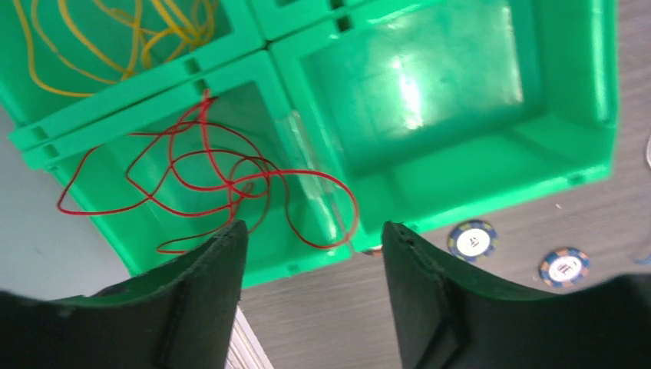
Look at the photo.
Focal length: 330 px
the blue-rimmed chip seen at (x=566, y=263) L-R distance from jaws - right by 21.4 cm
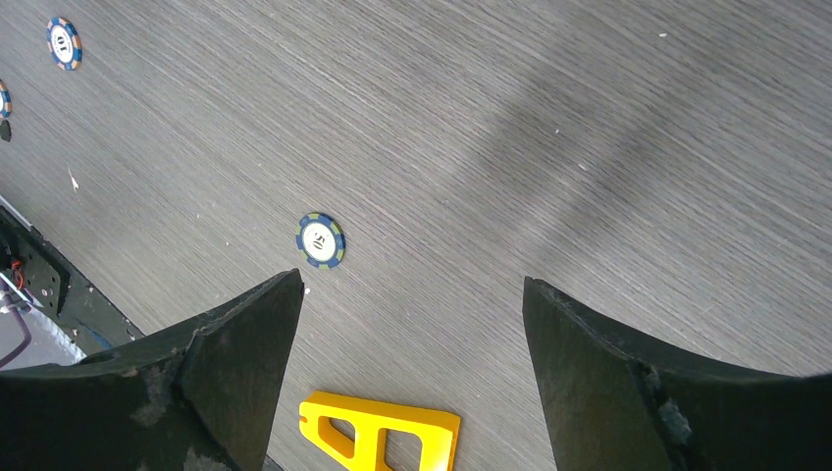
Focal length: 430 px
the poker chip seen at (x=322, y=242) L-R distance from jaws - left by 6.3 cm
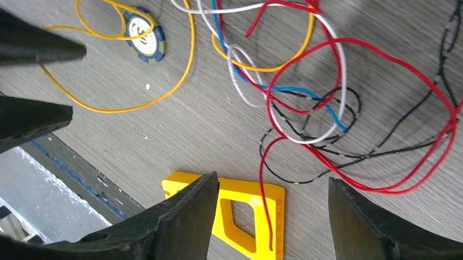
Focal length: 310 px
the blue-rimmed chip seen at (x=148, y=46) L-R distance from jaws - left by 9.2 cm
